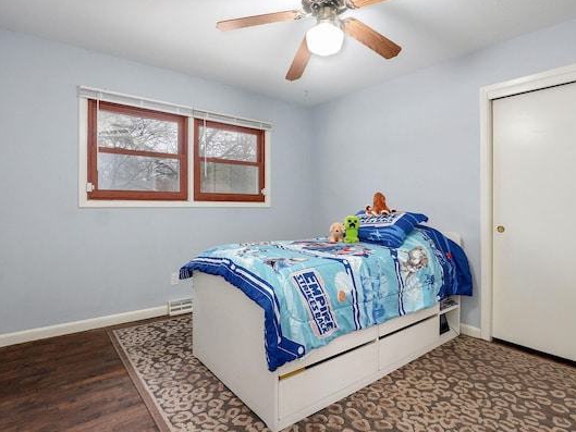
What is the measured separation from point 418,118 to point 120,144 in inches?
115

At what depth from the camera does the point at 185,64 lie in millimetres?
3145

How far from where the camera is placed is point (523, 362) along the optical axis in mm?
2325

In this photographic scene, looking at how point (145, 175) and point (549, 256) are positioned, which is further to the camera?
point (145, 175)

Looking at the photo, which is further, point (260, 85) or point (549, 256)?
point (260, 85)

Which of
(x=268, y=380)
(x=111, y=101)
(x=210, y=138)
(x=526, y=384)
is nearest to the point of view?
(x=268, y=380)

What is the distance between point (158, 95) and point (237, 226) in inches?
63.9

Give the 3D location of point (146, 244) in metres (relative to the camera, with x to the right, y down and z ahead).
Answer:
(-1.39, 0.28, 3.21)

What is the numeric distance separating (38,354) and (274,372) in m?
2.01

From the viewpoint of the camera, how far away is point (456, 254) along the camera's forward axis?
271cm

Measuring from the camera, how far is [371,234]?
2.61 m

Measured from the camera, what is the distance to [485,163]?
2.71 m

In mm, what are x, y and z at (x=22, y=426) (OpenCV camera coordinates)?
(-1332, 1053, 1666)

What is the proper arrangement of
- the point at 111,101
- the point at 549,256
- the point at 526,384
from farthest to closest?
the point at 111,101, the point at 549,256, the point at 526,384

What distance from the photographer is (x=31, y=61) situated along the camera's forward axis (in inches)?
104

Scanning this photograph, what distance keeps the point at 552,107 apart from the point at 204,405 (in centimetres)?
314

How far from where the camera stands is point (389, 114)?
137 inches

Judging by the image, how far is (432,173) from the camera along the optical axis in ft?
10.2

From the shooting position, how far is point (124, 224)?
10.2ft

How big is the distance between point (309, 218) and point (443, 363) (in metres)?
2.57

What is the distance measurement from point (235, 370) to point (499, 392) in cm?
157

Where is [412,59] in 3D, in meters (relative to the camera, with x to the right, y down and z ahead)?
(1.15, -1.45, 2.96)
